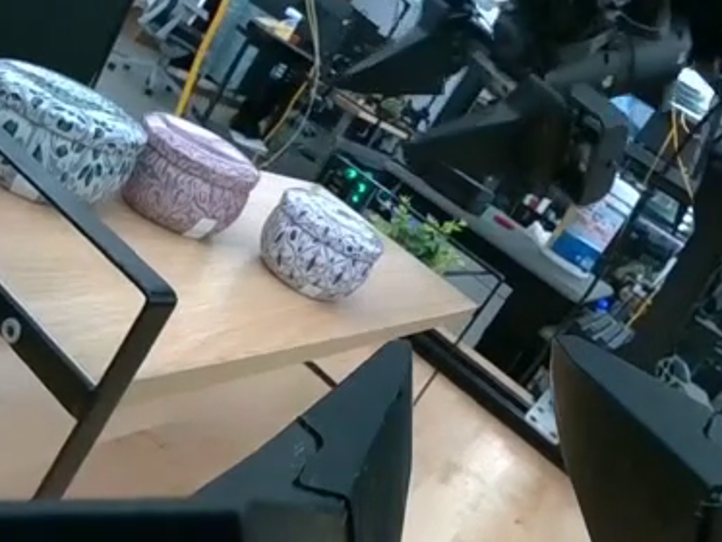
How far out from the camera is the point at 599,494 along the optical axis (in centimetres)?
8.1

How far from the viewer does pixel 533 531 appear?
1.865ft

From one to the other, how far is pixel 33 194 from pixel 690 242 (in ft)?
1.97

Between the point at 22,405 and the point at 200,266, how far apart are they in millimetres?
165

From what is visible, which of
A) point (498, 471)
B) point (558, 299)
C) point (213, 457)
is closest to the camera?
point (213, 457)

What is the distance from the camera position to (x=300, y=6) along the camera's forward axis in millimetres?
4887

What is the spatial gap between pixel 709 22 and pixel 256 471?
41.6cm

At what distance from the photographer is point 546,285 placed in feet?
3.72

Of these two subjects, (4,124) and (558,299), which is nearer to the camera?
(4,124)

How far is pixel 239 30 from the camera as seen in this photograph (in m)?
5.09

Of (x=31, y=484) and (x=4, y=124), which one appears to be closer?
(x=4, y=124)

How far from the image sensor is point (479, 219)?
1260mm

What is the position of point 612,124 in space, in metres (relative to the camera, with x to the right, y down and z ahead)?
(0.120, -0.070, 0.286)

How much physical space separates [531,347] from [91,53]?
2225 mm

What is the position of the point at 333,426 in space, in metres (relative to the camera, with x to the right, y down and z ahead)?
(-0.003, 0.018, 0.074)

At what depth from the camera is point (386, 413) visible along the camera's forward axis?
77 mm

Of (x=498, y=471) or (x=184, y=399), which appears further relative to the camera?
(x=498, y=471)

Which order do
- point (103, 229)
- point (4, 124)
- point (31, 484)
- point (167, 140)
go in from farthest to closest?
point (31, 484) → point (167, 140) → point (4, 124) → point (103, 229)

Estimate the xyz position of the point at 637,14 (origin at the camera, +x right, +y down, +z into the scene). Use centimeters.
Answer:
(16.2, -15.0, 34.7)

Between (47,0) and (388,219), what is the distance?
2094 millimetres

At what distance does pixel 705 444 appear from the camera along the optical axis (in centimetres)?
6.4

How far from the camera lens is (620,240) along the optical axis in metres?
1.28

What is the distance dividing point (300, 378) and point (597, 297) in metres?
0.79
